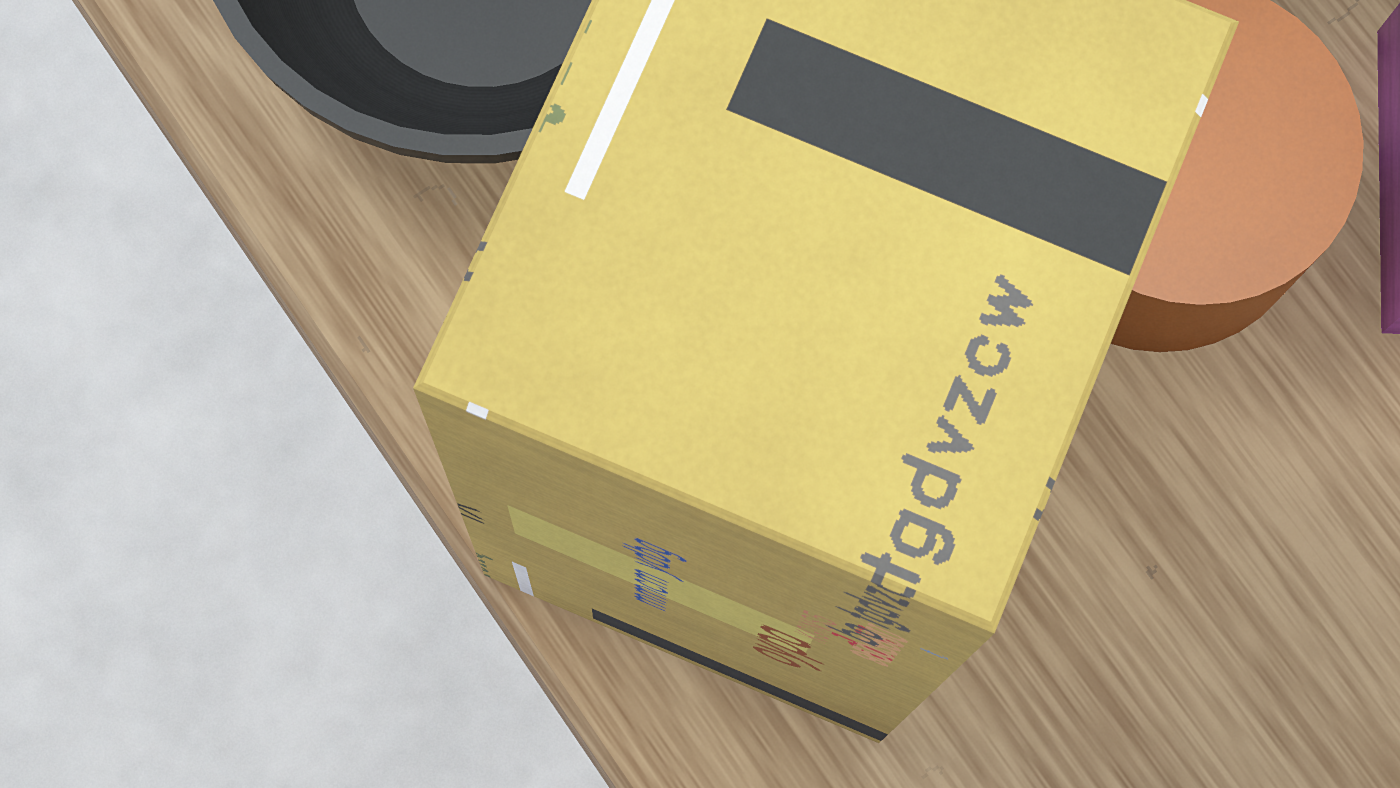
How much distance separates the camera from the box @ (808, 321)? Roughly is fine.
Answer:
around 26 cm
Estimate how far the point at (1051, 65) lies from the box @ (808, 321) in the physical scene. Roughly is fine.
Answer:
around 4 cm
Checking: how far is the point at (244, 786) from my camera right now? Roughly is fine.
Answer:
around 114 cm
Work out how far the point at (528, 649) is from the point at (244, 786). Roughly is fine.
Answer:
around 79 cm
If I'm looking through this camera, how far away is the point at (874, 512)? Roughly is fine.
Answer:
around 26 cm
Not the pixel distance, the real one: how far is the point at (519, 224) from the point at (1332, 190)? Roughly is fine.
Answer:
around 15 cm
